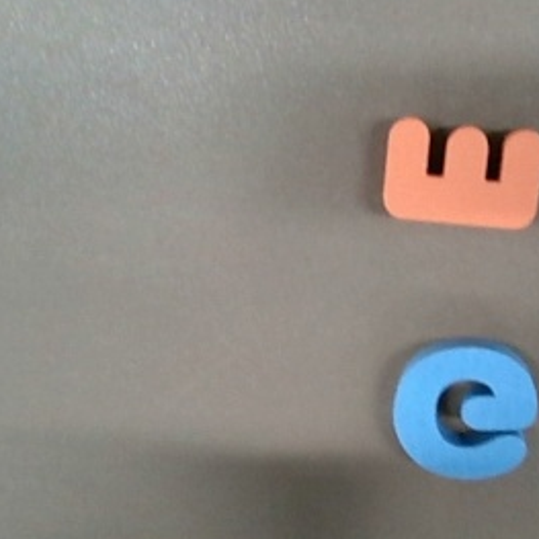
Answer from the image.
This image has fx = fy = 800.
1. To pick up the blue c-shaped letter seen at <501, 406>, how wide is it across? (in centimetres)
3
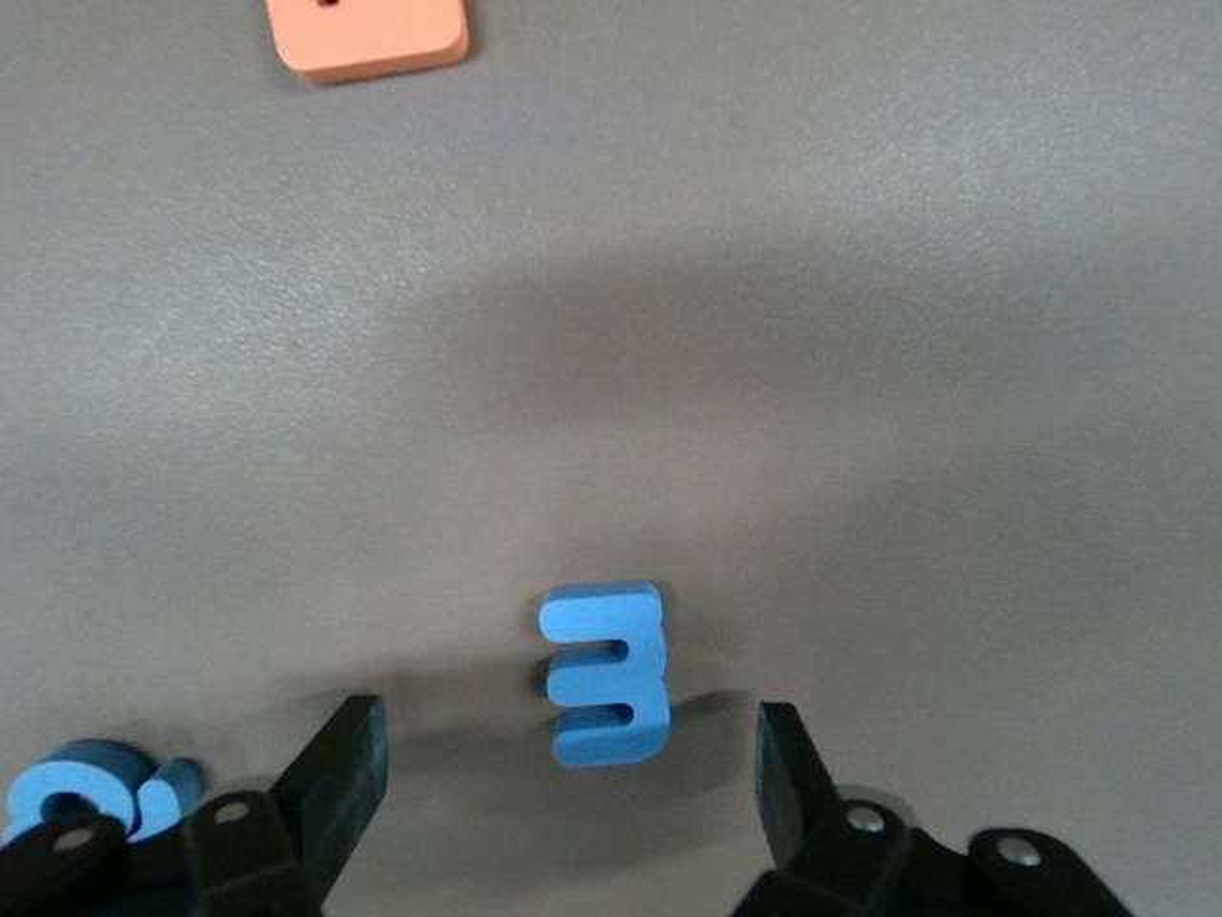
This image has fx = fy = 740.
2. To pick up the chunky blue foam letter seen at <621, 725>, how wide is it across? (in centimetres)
2
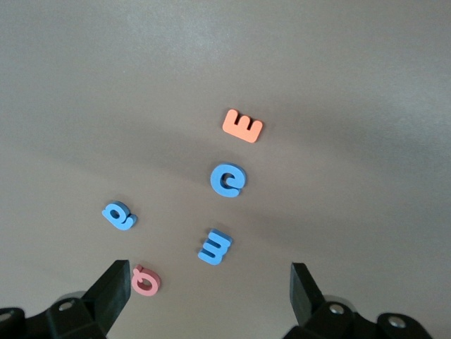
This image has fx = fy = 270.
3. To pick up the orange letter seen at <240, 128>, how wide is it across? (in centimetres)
2
